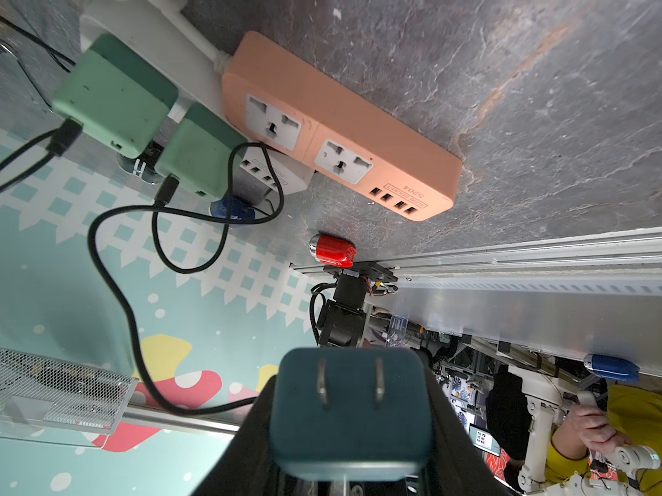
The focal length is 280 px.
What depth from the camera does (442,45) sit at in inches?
4.92

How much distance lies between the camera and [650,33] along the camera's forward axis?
3.69 inches

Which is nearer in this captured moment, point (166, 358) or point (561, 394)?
point (166, 358)

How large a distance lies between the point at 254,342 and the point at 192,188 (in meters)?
0.68

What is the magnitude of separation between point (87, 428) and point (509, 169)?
736mm

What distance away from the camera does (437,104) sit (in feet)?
0.51

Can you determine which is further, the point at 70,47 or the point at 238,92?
the point at 70,47

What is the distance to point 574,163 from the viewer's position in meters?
0.15

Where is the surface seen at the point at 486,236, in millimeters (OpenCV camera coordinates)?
(155, -11, 267)

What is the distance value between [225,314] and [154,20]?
2.284ft

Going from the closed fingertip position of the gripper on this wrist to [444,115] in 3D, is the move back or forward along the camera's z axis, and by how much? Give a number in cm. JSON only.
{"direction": "forward", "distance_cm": 6.3}

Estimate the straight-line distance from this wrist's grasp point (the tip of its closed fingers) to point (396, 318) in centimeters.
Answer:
92.9

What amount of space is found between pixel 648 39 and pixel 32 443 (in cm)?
97.0

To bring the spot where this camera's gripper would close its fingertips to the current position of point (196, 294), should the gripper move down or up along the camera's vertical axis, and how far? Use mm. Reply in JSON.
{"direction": "down", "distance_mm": 63}

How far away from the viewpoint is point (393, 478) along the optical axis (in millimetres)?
68

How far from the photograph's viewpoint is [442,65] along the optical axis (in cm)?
13.3

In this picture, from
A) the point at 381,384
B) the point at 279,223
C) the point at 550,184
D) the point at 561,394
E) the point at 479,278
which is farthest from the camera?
the point at 561,394

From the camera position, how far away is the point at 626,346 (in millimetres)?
413

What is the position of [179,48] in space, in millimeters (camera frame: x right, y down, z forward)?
(-92, -113, 171)

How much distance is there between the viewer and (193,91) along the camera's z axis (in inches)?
7.02

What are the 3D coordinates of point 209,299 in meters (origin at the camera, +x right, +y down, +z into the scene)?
(-0.317, 0.124, 0.757)

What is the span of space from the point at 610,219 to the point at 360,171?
0.18 meters

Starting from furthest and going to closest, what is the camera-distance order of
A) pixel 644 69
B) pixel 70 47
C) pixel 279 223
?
pixel 279 223
pixel 70 47
pixel 644 69

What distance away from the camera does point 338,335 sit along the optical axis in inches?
20.32

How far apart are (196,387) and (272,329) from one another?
0.22 m

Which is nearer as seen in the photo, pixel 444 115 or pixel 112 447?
pixel 444 115

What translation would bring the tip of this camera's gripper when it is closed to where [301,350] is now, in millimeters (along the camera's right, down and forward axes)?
(-14, -21, -17)
